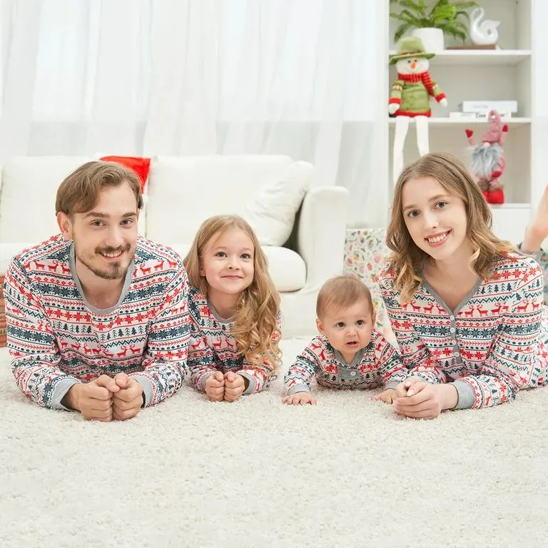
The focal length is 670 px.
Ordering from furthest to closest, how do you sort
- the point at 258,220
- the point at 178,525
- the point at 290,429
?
the point at 258,220 > the point at 290,429 > the point at 178,525

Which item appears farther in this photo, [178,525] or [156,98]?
[156,98]

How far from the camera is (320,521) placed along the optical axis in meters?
0.90

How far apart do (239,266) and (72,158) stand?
6.09 feet

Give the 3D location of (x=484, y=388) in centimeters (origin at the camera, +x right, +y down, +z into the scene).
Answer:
(47, 25, 149)

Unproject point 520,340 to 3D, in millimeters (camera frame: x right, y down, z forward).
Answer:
(561, 152, 1529)

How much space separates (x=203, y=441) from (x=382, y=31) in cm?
314

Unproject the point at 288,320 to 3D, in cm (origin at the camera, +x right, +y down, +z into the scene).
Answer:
(6, 19, 266)

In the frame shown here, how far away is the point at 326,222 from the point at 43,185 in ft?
4.35

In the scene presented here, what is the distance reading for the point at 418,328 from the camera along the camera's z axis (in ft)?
5.30

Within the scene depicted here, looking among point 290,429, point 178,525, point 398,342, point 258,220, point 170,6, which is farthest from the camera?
point 170,6

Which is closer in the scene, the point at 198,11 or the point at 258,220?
the point at 258,220

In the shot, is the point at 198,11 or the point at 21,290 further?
the point at 198,11

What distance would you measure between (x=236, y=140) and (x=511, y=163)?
1711 millimetres

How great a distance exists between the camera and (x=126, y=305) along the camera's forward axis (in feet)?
5.02

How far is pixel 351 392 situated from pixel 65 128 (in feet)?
8.60

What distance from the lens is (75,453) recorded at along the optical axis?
46.3 inches

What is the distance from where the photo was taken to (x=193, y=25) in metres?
3.67

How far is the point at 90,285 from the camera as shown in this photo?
1.53 m

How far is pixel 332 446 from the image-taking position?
121 cm

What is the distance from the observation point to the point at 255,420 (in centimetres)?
138

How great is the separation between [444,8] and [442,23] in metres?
0.10

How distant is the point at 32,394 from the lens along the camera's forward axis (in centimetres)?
150
